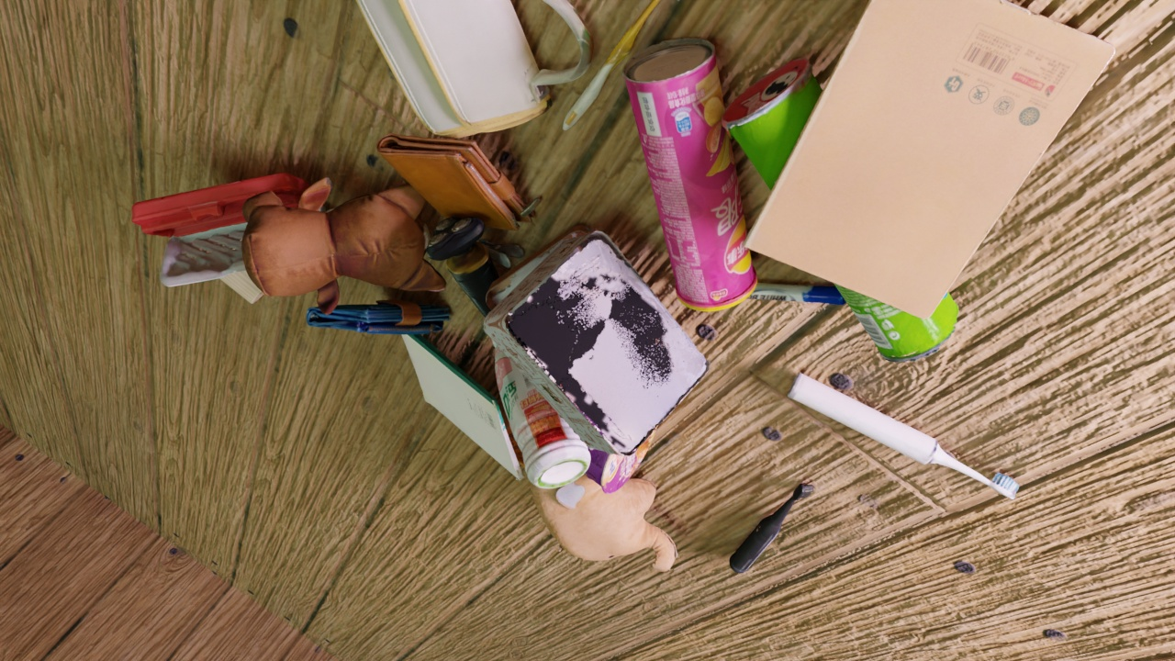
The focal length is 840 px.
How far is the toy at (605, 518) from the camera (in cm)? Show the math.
Opposite edges: (534, 489), (673, 565)
Physical size parallel to the image plane ~ 19.6 cm
Size in the image = sqrt((673 - 534)**2 + (565 - 489)**2) = 158 px
Depth = focal length * physical size / size in the image = 840 * 19.6 / 158 = 104.2 cm
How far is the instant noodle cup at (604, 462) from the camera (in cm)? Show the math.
Opposite edges: (557, 496), (651, 435)
Physical size parallel to the image plane ~ 12.6 cm
Size in the image = sqrt((651 - 557)**2 + (496 - 435)**2) = 112 px
Depth = focal length * physical size / size in the image = 840 * 12.6 / 112 = 94.5 cm
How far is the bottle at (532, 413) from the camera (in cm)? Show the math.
Opposite edges: (494, 353), (590, 463)
Physical size parallel to the image plane ~ 15.6 cm
Size in the image = sqrt((590 - 494)**2 + (463 - 353)**2) = 146 px
Depth = focal length * physical size / size in the image = 840 * 15.6 / 146 = 89.8 cm
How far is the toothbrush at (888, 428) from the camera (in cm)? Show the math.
Opposite edges: (792, 385), (1017, 494)
Physical size parallel to the image plane ~ 23.3 cm
Size in the image = sqrt((1017 - 792)**2 + (494 - 385)**2) = 250 px
Depth = focal length * physical size / size in the image = 840 * 23.3 / 250 = 78.3 cm
